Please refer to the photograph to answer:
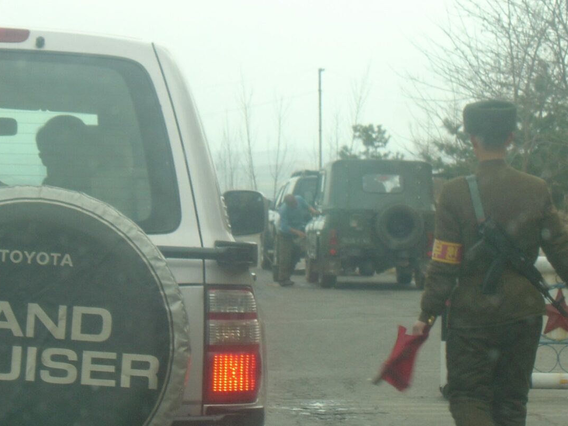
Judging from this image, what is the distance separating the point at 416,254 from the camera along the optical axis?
55.3 ft

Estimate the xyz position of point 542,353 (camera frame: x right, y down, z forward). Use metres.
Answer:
(1.84, 1.00, 7.10)

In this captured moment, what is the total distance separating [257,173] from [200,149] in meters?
47.2

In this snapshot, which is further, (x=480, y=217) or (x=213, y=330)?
(x=480, y=217)

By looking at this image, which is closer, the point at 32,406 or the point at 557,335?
the point at 32,406

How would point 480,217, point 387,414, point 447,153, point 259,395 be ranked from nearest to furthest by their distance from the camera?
point 259,395 → point 480,217 → point 387,414 → point 447,153

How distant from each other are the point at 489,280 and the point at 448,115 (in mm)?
16770

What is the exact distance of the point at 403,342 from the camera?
13.6 feet

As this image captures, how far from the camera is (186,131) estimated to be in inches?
114

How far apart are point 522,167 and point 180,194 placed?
16.1 m

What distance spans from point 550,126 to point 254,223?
14.8m

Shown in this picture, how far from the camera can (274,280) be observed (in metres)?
19.3

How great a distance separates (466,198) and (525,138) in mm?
13499

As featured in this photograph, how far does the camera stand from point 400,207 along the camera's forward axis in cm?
1650

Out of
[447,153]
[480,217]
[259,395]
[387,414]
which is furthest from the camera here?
[447,153]

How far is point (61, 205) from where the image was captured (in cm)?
243

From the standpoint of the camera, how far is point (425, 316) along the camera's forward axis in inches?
158

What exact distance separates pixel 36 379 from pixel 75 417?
131 millimetres

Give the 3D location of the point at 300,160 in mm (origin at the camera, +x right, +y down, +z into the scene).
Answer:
(940, -2970, 56689)

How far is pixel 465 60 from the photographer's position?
58.6 ft

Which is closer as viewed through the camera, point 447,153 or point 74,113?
point 74,113

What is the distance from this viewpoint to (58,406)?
7.83 ft

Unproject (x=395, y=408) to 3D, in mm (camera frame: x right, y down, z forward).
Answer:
(747, 1309, 6673)
